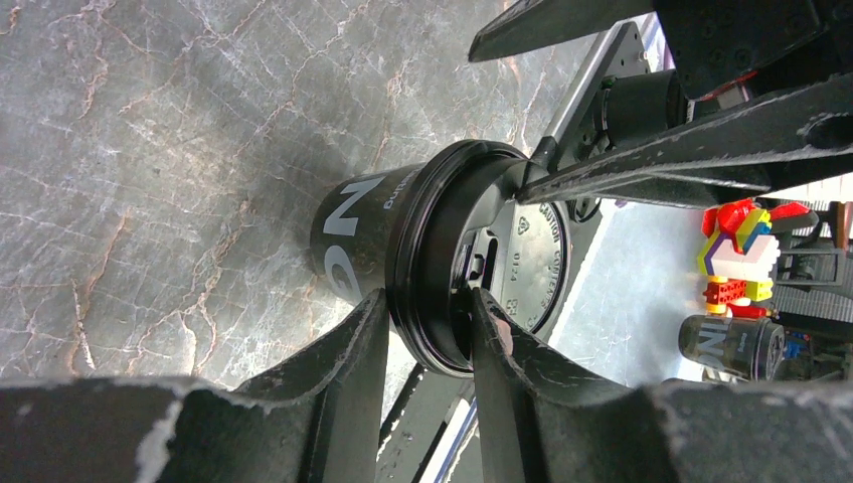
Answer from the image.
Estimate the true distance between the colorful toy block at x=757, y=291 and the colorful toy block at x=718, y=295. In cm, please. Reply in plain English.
Approximately 5.8 cm.
